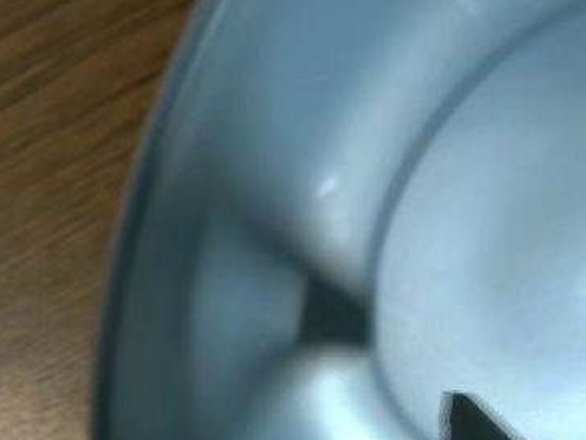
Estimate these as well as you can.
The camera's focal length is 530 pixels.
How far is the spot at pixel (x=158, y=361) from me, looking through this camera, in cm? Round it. 9 centimeters
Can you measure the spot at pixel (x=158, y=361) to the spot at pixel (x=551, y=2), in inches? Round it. 3 inches
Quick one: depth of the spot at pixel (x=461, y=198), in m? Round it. 0.09 meters
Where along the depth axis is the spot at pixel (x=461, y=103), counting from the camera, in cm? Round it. 9 centimeters
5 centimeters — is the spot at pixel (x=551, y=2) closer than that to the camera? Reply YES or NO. NO
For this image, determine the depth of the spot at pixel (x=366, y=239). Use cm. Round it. 9 centimeters
